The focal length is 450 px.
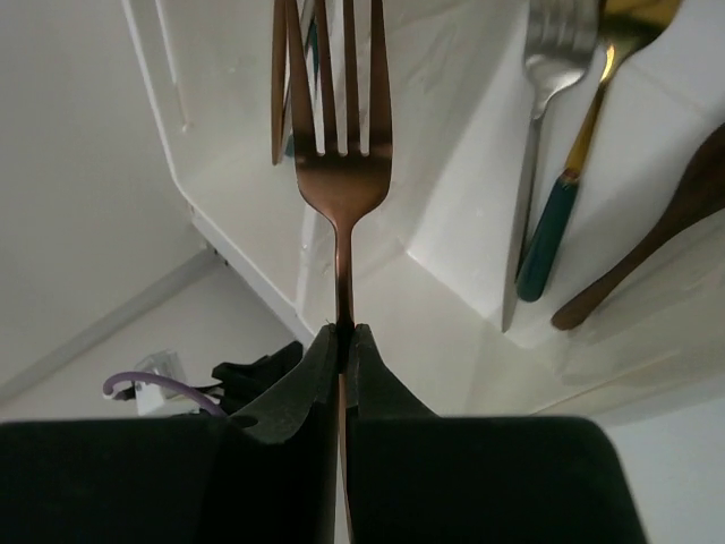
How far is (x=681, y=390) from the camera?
119 mm

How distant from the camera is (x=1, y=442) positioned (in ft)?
0.106

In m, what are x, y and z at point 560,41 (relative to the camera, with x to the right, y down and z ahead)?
(0.072, -0.086, 0.164)

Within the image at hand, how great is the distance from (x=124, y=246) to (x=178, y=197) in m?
0.105

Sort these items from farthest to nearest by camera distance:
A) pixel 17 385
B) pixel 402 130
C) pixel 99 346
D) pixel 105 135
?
pixel 99 346 → pixel 17 385 → pixel 105 135 → pixel 402 130

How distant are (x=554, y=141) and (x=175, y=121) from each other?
227 millimetres

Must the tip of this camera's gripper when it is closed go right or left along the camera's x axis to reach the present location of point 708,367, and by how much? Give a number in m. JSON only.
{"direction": "right", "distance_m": 0.094}

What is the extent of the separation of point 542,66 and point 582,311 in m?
0.126

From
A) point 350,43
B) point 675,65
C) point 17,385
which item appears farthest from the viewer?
point 17,385

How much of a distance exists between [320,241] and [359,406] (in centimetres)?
14.8

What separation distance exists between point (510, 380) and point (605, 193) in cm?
14.1

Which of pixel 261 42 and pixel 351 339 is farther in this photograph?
pixel 261 42

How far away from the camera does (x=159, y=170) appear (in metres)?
0.586

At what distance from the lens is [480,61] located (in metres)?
0.189

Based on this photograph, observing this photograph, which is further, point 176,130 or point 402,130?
point 176,130

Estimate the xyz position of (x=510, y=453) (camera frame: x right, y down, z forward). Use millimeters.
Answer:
(10, 13, 31)

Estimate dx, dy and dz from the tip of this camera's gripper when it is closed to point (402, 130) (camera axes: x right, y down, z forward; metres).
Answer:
(0.022, -0.082, 0.046)

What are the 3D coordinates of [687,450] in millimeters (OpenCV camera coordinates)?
(186, 101, 255)

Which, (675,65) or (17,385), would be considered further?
(17,385)

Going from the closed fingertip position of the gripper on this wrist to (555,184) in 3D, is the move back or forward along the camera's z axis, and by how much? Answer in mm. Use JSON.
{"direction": "forward", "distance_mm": 53}

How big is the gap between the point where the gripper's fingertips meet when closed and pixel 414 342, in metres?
0.154

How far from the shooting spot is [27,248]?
1.691 ft

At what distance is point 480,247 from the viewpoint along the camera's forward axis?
26.9 centimetres

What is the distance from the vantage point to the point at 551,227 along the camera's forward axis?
0.705 ft

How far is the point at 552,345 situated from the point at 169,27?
0.283 metres

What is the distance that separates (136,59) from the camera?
0.450 metres

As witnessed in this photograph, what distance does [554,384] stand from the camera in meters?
0.282
